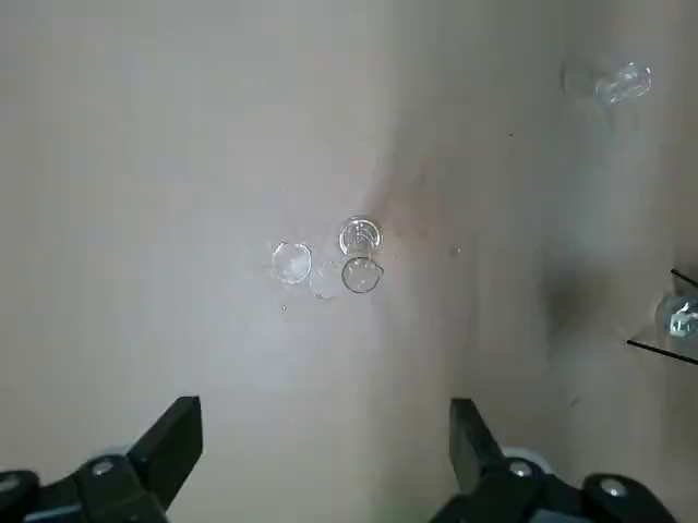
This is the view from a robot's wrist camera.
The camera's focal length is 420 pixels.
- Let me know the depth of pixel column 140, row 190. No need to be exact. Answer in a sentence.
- The depth of pixel column 140, row 190 is 56 centimetres.
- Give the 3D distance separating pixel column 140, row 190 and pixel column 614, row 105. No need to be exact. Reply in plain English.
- Straight-line distance, pixel column 140, row 190 to pixel column 614, row 105: 63 centimetres.
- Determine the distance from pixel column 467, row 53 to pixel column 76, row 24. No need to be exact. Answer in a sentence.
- Between pixel column 467, row 53 and pixel column 76, row 24, the distance is 49 centimetres.
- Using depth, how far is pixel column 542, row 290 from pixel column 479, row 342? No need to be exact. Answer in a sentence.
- distance from pixel column 542, row 290 to pixel column 479, row 342 is roughly 11 centimetres
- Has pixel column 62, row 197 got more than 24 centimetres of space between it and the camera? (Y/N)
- Y
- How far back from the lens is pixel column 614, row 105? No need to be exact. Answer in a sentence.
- The distance from the camera to pixel column 614, row 105 is 54 centimetres.
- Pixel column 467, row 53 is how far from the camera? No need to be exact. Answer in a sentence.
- The range from the camera to pixel column 467, row 53 is 53 centimetres.
